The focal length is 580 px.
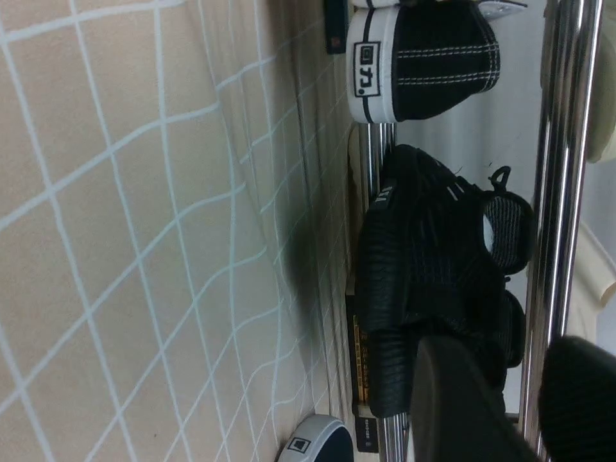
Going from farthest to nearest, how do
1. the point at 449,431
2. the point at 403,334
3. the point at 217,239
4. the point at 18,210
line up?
1. the point at 403,334
2. the point at 217,239
3. the point at 18,210
4. the point at 449,431

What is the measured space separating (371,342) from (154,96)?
0.836 ft

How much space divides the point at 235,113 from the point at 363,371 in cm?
26.3

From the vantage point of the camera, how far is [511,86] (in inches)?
30.23

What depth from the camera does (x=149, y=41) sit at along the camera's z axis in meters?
0.24

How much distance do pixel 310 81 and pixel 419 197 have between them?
0.534 feet

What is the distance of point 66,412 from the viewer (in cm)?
19.6

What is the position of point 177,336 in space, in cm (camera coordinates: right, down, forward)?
(-6.3, 5.1, 27.8)

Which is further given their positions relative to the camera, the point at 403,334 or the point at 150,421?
the point at 403,334

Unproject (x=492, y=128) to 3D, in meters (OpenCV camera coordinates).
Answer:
(0.246, -0.138, 0.792)

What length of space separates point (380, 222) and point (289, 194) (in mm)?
96

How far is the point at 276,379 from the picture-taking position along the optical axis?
430 mm

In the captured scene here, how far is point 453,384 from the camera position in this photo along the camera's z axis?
0.10 metres

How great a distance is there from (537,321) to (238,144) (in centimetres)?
29.7

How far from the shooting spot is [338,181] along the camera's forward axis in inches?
26.00

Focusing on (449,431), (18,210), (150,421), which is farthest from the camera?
(150,421)

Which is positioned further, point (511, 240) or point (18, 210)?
point (511, 240)

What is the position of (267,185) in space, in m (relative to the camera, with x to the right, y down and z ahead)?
(-0.029, -0.033, 0.412)

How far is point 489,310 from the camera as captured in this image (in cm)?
39.7

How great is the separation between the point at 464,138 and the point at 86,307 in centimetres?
68.4

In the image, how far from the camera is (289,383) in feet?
1.52

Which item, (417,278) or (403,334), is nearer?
(417,278)

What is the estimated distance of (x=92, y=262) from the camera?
0.686 feet
